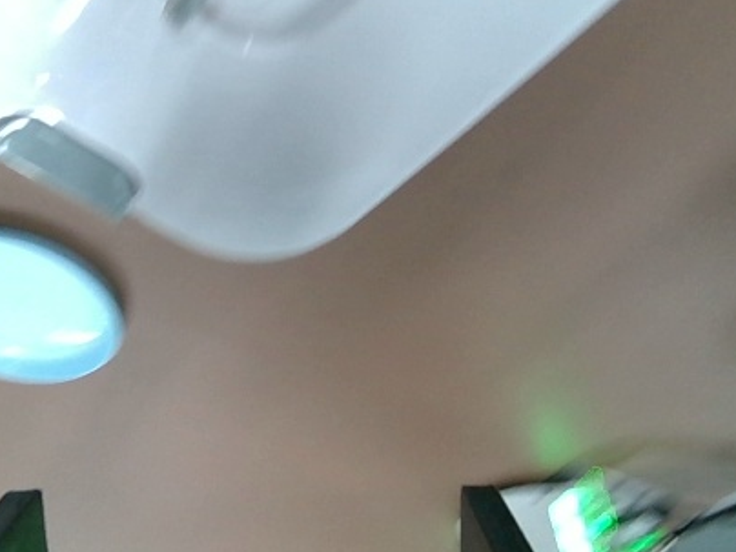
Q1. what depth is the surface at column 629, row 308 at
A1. ~23.4 inches.

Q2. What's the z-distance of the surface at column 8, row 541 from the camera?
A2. ~4.9 inches.

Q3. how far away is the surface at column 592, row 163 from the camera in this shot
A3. ~19.1 inches.

